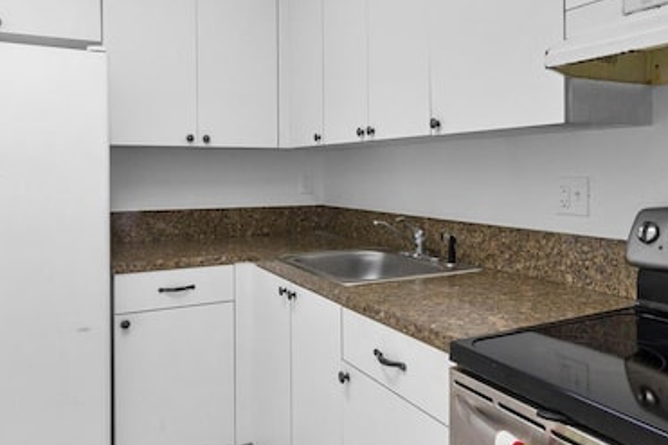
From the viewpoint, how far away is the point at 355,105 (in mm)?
2043

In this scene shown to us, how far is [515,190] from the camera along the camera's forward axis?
1.81m

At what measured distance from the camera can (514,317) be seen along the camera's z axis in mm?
1290

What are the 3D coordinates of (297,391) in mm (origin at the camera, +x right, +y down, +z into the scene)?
(-125, 583, 1927)

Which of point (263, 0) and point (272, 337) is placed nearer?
point (272, 337)

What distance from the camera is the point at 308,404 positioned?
6.06 feet

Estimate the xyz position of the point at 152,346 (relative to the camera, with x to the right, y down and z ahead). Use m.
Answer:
(-0.72, 0.49, 2.20)

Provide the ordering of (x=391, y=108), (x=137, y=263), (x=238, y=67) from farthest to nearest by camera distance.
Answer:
(x=238, y=67) → (x=137, y=263) → (x=391, y=108)

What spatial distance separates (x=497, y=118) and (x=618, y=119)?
0.29 m

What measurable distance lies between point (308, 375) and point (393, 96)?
38.7 inches

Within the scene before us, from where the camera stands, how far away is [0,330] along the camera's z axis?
188cm

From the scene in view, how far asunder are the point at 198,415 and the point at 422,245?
1161 mm

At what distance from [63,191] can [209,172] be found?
1.02m

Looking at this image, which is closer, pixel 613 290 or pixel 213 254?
pixel 613 290

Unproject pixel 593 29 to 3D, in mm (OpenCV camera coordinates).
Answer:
(506, -378, 1003)

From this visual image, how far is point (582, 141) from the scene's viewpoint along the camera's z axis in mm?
1574

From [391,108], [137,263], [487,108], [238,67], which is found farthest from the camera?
[238,67]

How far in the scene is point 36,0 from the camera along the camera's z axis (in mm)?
2138

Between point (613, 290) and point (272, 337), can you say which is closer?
point (613, 290)

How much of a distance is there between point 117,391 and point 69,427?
0.67 ft

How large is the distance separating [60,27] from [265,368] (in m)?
1.65

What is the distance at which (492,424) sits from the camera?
3.38 feet

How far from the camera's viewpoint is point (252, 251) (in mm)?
2405
